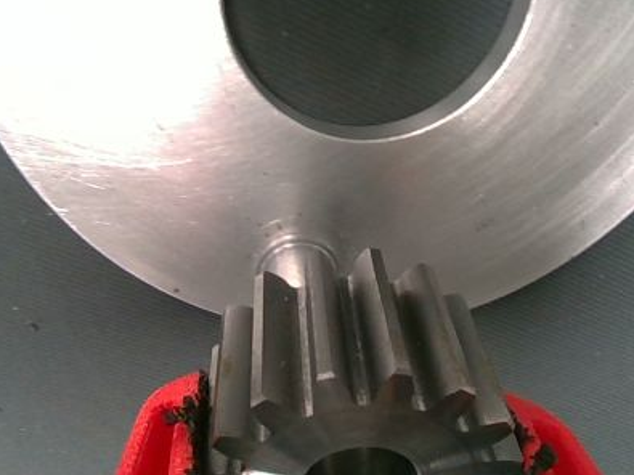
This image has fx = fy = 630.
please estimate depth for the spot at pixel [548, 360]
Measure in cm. About 15.5 cm.
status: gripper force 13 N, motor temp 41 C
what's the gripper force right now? 13 N
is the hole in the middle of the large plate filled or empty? it's empty, with just the dark surface showing through.
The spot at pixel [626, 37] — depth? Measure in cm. About 11.0 cm.
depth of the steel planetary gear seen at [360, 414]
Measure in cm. About 7.4 cm.
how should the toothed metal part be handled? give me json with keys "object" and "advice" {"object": "gear", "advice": "grip it firmly from both sides, keep it level, and avoid knocking the teeth against other metal"}
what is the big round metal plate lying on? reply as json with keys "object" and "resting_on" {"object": "round metal plate", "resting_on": "dark grey textured surface"}
